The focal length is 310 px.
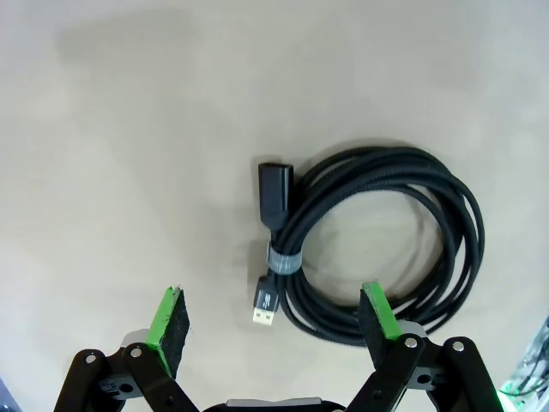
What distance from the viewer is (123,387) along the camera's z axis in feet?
0.300

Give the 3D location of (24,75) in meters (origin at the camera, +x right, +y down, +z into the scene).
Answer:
(-0.155, -0.085, 0.135)

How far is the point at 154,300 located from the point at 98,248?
0.163 ft

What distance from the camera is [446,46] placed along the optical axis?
0.453 ft

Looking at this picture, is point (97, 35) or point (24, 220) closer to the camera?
point (97, 35)

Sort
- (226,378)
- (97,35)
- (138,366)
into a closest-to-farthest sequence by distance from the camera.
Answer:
(138,366)
(97,35)
(226,378)

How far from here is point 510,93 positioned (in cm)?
14.5

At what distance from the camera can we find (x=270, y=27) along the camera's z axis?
0.136 metres

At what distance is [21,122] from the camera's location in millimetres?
144

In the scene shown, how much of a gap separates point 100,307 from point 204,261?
0.297ft

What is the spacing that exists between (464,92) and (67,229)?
10.06 inches

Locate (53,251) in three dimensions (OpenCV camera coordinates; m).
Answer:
(-0.150, 0.027, 0.173)

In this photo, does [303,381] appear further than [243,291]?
Yes

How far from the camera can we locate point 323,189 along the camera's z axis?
148mm

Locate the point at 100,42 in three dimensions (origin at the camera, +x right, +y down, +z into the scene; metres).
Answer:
(-0.094, -0.093, 0.134)

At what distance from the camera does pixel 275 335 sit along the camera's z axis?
19.6cm

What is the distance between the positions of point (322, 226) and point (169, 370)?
109 mm

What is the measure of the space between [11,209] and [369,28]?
252mm

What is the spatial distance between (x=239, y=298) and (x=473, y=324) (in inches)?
7.33

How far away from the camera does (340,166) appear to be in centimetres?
14.8

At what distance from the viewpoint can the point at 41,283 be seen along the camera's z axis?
182mm

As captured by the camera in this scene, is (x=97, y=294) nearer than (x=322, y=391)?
Yes

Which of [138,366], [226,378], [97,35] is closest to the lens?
[138,366]
